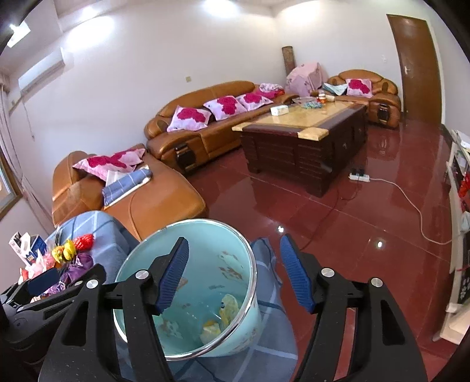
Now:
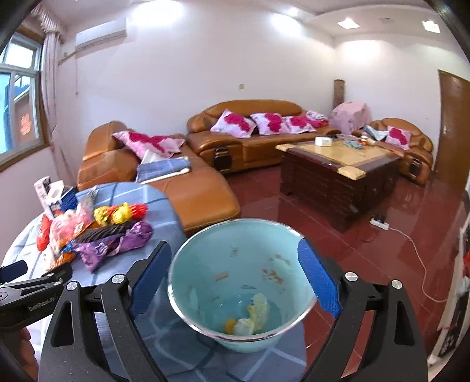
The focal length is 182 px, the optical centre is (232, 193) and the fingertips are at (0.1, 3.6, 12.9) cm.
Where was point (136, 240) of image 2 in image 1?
[79, 272]
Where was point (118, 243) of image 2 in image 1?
[69, 278]
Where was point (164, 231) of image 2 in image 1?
[103, 257]
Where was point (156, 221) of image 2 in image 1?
[99, 248]
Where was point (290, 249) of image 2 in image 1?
[231, 244]
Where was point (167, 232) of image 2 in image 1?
[106, 257]
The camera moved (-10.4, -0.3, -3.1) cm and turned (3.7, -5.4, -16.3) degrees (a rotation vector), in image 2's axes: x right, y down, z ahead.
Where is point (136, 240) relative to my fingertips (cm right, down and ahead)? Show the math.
In image 1: (79, 272)
Lens distortion: too large to triangulate
Depth by eye: about 23.4 cm
Right of the camera: about -14.2 cm
Down from the camera: about 6.9 cm
Offset = (right, down, depth) - fingertips = (-14.2, 6.9, 23.4) - (0.1, 3.6, 12.9) = (-14.3, 3.3, 10.5) cm
Would the fingertips close on that exact spot? no
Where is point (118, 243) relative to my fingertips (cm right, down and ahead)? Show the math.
In image 1: (69, 278)
Lens distortion: too large to triangulate
Depth by eye: about 24.1 cm
Right of the camera: about -18.1 cm
Down from the camera: about 8.0 cm
Offset = (right, down, depth) - fingertips = (-18.1, 8.0, 24.1) - (0.1, 3.6, 12.9) = (-18.2, 4.4, 11.2) cm
Would the fingertips close on that exact spot? no
